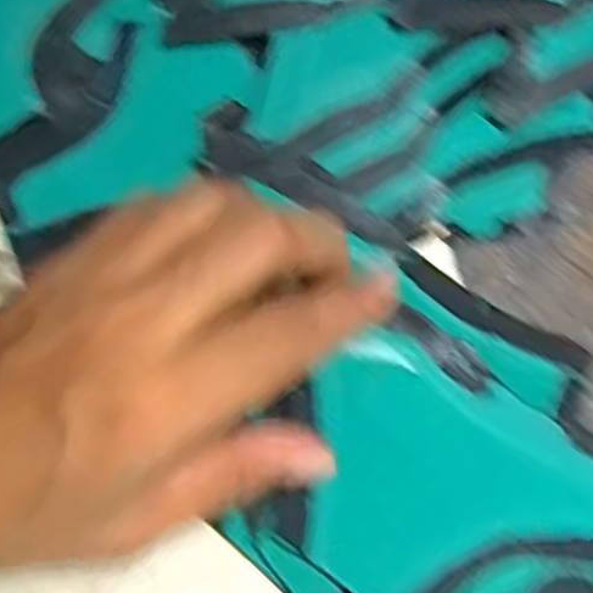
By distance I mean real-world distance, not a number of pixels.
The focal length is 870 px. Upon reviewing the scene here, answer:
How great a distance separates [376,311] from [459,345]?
0.150 feet

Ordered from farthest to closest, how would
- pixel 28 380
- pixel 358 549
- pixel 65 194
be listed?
pixel 65 194 → pixel 358 549 → pixel 28 380

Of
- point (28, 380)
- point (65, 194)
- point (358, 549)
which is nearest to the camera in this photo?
point (28, 380)

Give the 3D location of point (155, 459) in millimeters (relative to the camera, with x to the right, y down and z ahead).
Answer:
(-33, 38, 206)

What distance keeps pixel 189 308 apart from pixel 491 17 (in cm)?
18.1

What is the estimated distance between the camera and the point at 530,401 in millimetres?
285

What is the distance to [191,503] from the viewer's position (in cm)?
23.1

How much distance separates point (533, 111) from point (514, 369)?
3.96 inches

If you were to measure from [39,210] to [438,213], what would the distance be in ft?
0.47

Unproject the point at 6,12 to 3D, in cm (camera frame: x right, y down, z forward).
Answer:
(-11.0, -10.8, 31.9)

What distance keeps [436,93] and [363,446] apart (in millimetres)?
134

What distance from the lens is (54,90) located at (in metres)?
0.32

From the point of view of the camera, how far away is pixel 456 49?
0.32 metres

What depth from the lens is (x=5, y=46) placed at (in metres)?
0.32

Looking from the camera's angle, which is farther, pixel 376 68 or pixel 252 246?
pixel 376 68

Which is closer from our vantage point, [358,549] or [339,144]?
[358,549]

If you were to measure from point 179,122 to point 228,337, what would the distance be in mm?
128

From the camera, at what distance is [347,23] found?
0.32 metres

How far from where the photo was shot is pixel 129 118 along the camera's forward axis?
318mm

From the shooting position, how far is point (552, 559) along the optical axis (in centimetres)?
27.7

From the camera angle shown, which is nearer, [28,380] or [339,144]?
[28,380]

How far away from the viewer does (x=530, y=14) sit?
32.2cm

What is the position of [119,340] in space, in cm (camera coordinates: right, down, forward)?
(-4.1, 1.0, 20.4)
